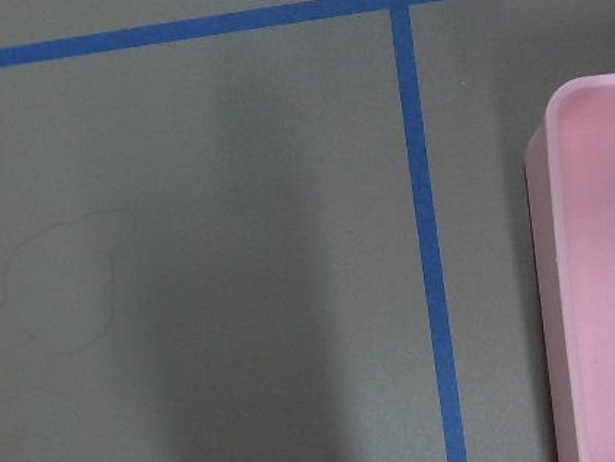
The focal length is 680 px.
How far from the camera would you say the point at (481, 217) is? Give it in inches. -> 13.5 inches
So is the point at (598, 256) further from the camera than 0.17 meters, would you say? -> yes
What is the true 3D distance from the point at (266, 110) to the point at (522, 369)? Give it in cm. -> 19.0 centimeters
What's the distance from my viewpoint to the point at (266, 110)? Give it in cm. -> 35.9 centimeters
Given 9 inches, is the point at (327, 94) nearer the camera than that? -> no
